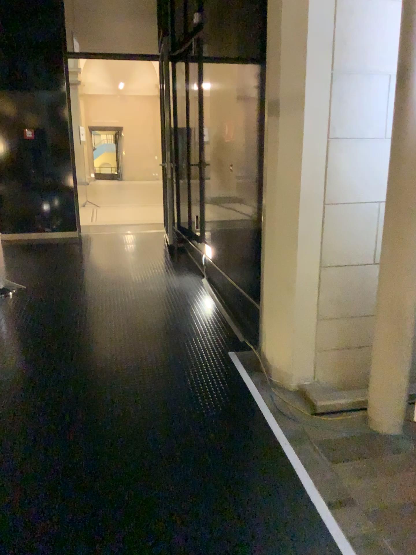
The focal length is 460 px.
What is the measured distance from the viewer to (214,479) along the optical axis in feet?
7.05

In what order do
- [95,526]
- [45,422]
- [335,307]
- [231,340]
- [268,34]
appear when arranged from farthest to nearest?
[231,340]
[335,307]
[268,34]
[45,422]
[95,526]

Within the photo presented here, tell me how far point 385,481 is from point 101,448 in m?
1.43

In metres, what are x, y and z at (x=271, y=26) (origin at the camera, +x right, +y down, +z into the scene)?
(0.38, -1.46, 2.74)

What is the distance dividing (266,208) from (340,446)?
1.49 meters

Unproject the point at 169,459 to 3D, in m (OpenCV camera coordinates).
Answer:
(-0.19, 0.93, 2.28)

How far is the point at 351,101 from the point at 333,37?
1.24 feet

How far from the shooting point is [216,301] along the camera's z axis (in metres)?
4.40

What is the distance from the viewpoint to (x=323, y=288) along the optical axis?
303 cm

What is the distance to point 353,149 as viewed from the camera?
2830 mm

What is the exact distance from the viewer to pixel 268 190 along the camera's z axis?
9.63 feet

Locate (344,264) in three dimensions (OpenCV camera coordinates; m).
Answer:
(0.90, -0.04, 3.00)

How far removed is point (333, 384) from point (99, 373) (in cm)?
159

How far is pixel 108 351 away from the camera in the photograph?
3.38 metres

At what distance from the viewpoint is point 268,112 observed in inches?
112

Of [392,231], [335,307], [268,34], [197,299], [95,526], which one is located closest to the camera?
[95,526]

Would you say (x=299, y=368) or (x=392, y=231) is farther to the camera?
(x=299, y=368)

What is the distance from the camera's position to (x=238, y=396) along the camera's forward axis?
9.22 ft

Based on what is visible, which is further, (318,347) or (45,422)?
(318,347)

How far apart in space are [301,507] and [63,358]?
1.90m

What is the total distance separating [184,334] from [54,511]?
1.87 meters

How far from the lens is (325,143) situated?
2783 millimetres
